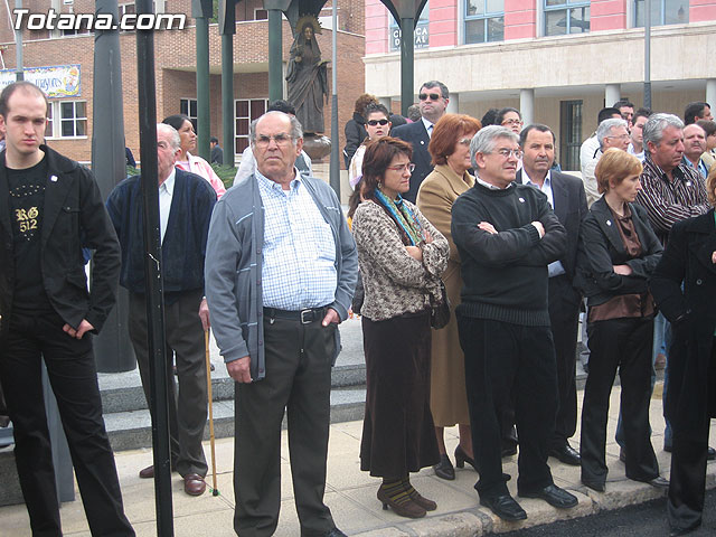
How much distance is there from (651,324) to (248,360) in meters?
2.60

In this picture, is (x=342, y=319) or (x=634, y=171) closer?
(x=342, y=319)

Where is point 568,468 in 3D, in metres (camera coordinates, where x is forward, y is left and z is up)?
(5.79, -1.37, -1.29)

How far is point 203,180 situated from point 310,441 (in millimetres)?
1817

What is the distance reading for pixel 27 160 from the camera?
4.12 m

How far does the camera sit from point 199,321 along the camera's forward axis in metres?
5.40

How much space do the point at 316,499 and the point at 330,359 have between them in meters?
0.70

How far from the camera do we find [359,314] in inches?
205

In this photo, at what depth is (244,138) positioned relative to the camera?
4000 cm

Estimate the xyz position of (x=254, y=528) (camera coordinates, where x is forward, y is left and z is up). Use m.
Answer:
(4.36, 0.50, -1.27)

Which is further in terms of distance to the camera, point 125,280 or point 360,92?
point 360,92

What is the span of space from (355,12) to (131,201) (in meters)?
34.4

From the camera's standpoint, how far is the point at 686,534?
4.89 meters

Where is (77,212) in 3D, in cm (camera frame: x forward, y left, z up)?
(416, 130, 26)

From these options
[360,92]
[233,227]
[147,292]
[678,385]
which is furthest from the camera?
[360,92]

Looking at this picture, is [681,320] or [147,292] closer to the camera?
[147,292]

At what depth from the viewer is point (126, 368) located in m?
6.84

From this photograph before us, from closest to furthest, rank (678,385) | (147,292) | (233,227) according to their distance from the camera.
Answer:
1. (147,292)
2. (233,227)
3. (678,385)

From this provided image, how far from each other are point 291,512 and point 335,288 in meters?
1.35

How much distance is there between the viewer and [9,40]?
1729 inches

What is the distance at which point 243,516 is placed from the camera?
14.3ft

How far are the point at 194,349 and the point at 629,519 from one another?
2.73 metres

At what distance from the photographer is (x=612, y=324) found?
17.5 ft
